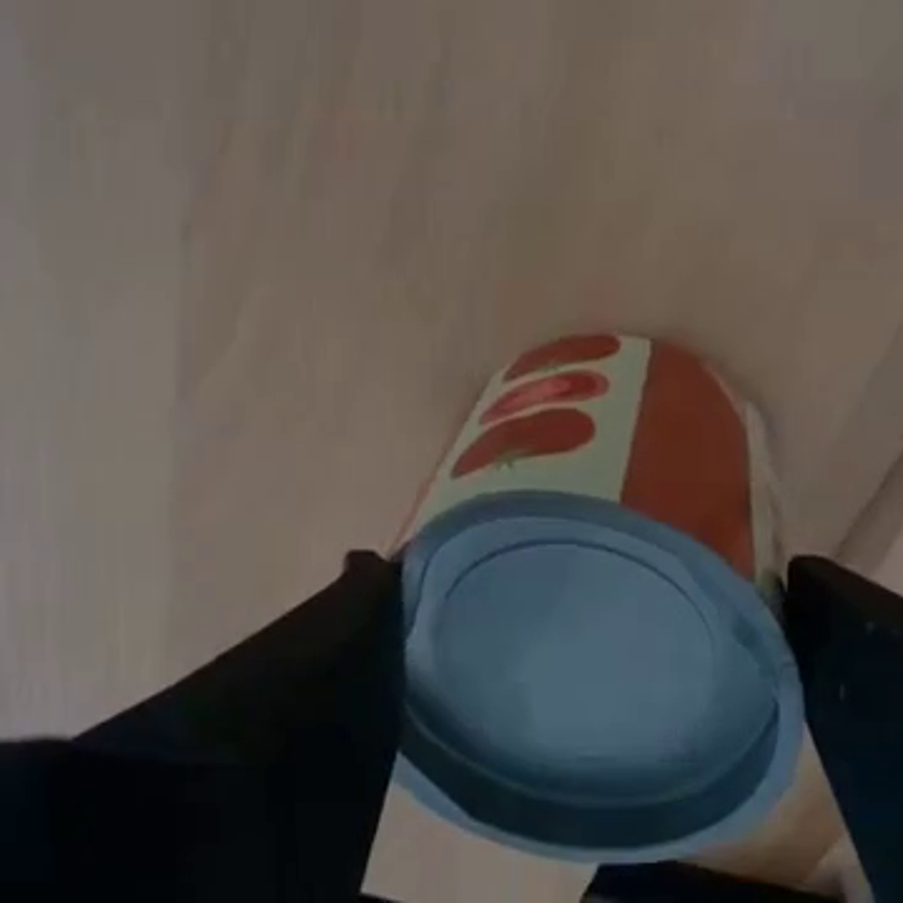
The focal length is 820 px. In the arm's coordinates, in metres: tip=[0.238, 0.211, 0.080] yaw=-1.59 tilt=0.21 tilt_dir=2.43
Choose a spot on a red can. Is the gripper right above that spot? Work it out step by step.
Red can: at (600, 638)
Spot straight below the gripper: (617, 601)
Error right in the image ≈ -0.002 m
Error up in the image ≈ -0.004 m
Image right, in the arm's axes = (cos(yaw), sin(yaw)) = (cos(-1.59), sin(-1.59)) = (-0.019, -1.000)
Image up, in the arm's axes = (-sin(yaw), cos(yaw)) = (1.000, -0.019)
Move = error right × image right + error up × image up = -0.002 × (-0.019, -1.000) + (-0.004) × (1.000, -0.019) = (-0.004, 0.002) m
New position = tip + move = (0.238, 0.211) + (-0.004, 0.002) = (0.234, 0.213) m
Length of the move = √((-0.004)² + 0.002²) = 0.004 m
Lined up (within 0.02 m)? 0.004 < 0.02, so yes
